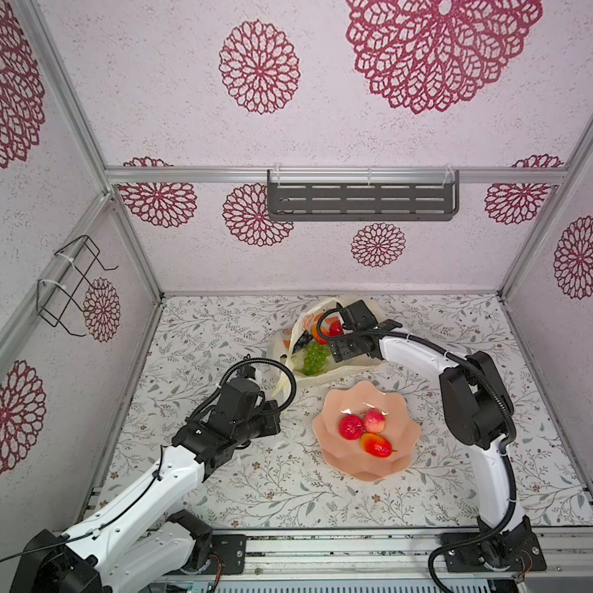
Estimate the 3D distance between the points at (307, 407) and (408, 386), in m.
0.290
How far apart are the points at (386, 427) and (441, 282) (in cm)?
59.7
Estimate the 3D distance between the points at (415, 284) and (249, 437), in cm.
83.3
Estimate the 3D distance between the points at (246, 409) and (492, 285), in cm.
100.7
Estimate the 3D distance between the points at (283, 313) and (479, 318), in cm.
62.9
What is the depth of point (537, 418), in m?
0.960
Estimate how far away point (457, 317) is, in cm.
117.7
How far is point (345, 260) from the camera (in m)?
1.185
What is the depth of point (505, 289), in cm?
125.6
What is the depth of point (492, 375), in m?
0.590
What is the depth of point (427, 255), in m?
1.186
